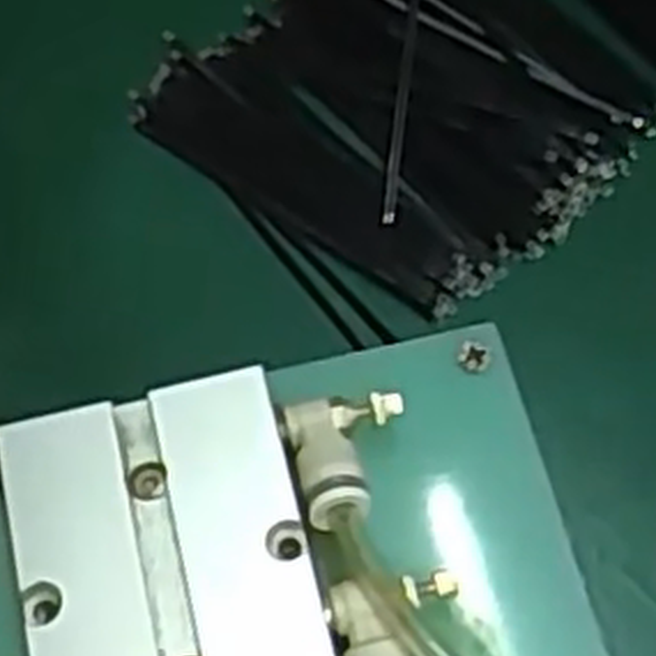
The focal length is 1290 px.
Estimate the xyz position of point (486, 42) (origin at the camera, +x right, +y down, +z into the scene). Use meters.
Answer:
(0.042, -0.075, 0.339)

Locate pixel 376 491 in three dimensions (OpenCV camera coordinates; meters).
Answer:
(0.010, 0.033, 0.263)

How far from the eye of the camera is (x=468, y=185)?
12.59 inches

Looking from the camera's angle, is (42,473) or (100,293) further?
(100,293)

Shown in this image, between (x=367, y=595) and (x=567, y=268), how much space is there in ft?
0.35

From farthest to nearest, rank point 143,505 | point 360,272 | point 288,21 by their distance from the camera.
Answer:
point 288,21 > point 360,272 > point 143,505

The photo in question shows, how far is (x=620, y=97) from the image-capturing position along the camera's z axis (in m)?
0.33

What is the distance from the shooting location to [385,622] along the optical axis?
24.4 cm

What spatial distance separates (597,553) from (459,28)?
0.471 feet

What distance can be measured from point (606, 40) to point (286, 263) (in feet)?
0.35

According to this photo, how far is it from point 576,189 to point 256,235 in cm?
8.0

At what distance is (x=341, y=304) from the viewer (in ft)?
1.03

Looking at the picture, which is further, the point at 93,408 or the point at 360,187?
the point at 360,187

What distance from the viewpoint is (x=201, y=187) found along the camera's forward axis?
328 mm

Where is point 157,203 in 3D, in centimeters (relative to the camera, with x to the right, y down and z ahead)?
(-4.2, -3.1, 32.8)

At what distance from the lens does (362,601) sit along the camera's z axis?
0.808 feet

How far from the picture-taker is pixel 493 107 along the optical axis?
325 mm

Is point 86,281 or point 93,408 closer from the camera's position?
point 93,408

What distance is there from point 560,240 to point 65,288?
12.2cm

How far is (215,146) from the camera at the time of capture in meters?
0.33

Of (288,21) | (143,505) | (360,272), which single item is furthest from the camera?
(288,21)

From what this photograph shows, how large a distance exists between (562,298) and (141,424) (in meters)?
0.11

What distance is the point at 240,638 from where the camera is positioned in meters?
0.26
